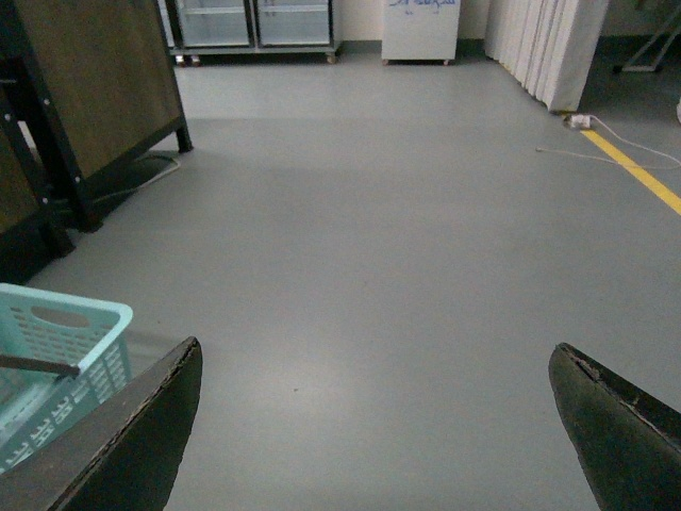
Which object lies further away from the lens, point 155,345 or point 49,212? point 49,212
Which object lies further away from the lens, point 580,415 or point 76,234? point 76,234
Which object lies further away from the lens, point 26,58 or point 77,162? point 77,162
What's the range from the camera to point 297,440? 65.4 centimetres
Determine the distance from point 49,212 to point 155,345. 54.0 centimetres
How much distance lies between point 26,58 and point 76,234, point to point? 44.9 centimetres
If I drew a straight line from point 77,162 to point 580,415, how long would it be? 136.0 centimetres
